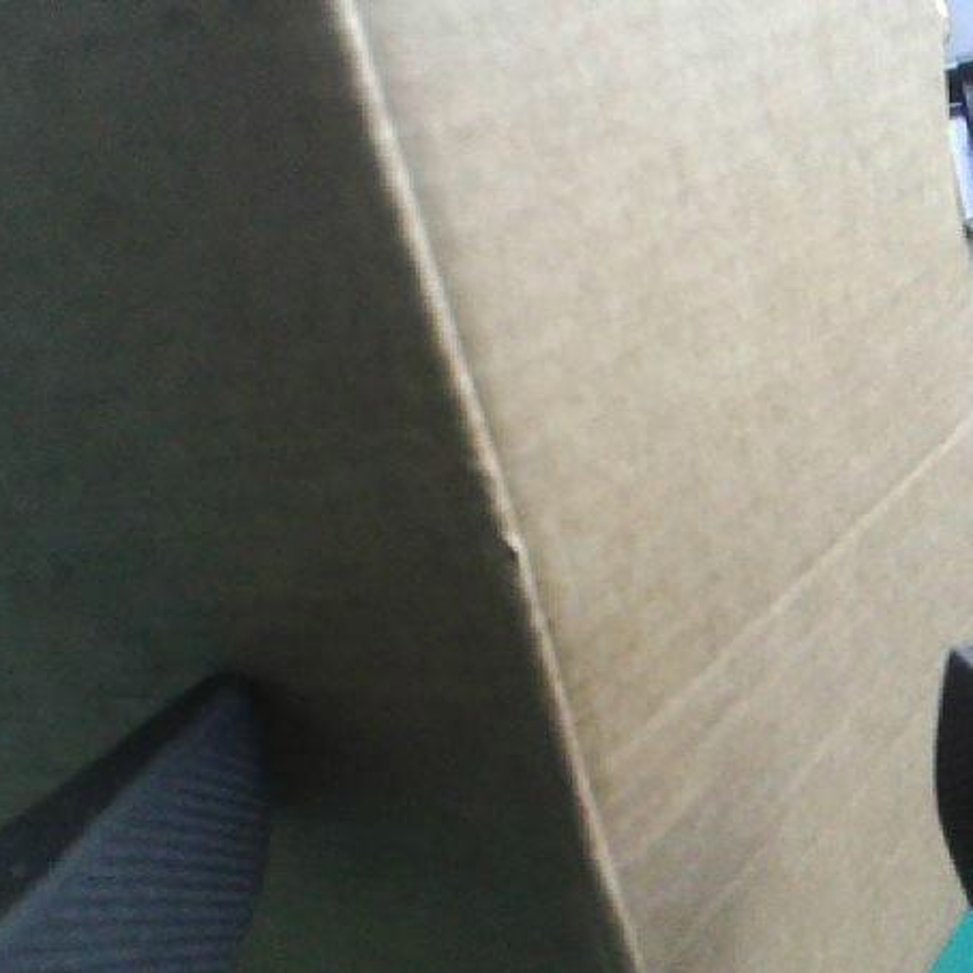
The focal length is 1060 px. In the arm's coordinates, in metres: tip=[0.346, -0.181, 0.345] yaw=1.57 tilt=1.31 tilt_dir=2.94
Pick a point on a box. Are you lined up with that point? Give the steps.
Box: pixel (663, 429)
Spot straight below the gripper: (601, 739)
Offset right in the image ≈ -0.008 m, ignoring height (the point only appears right of the landing spot because of the viewpoint)
Offset up in the image ≈ 0.023 m
Image right, in the arm's axes = (cos(yaw), sin(yaw)) = (cos(1.57), sin(1.57)) = (0.001, 1.000)
Image up, in the arm's axes = (-sin(yaw), cos(yaw)) = (-1.000, 0.001)
Move = offset right × image right + offset up × image up = -0.008 × (0.001, 1.000) + 0.023 × (-1.000, 0.001) = (-0.023, -0.008) m
New position = tip + move = (0.346, -0.181) + (-0.023, -0.008) = (0.323, -0.189) m
Length of the move = √((-0.023)² + (-0.008)²) = 0.024 m
Lined up (within 0.02 m)? 0.024 ≥ 0.02, so no
